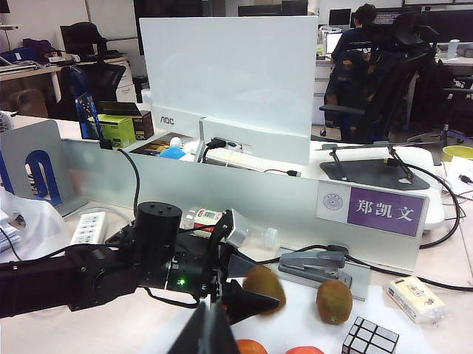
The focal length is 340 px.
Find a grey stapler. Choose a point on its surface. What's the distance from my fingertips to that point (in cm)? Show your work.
Where the fingertips would meet: pixel (209, 306), depth ≈ 9.6 cm
Grey stapler: pixel (321, 265), depth ≈ 61.8 cm
Forward = object depth - fingertip depth = 61.8 - 9.6 = 52.2 cm
Right of the fingertips ≈ 15.6 cm
Down from the fingertips ≈ 12.8 cm
Straight-line distance = sqrt(forward^2 + right^2 + down^2) = sqrt(52.2^2 + 15.6^2 + 12.8^2) = 56.0 cm
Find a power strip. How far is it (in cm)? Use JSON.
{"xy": [91, 228], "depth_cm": 74.5}
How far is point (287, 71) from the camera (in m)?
0.718
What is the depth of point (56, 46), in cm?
401.1
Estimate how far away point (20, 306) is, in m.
0.351
